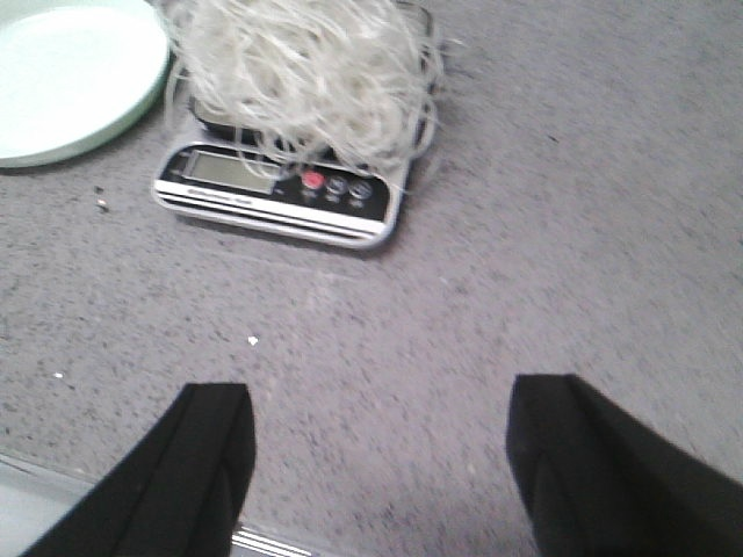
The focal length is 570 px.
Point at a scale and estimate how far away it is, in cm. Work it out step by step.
Position in the image: (333, 205)
Edge pixels: (167, 152), (397, 215)
Apparent span = √((397 - 167)² + (215 - 152)²) = 238 px
Physical span ≈ 14.9 cm
Distance from the camera = focal length × physical span / apparent span = 570 × 14.9 / 238 = 35.7 cm
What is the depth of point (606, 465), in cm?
8.4
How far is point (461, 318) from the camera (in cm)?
31.7
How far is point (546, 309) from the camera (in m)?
0.319
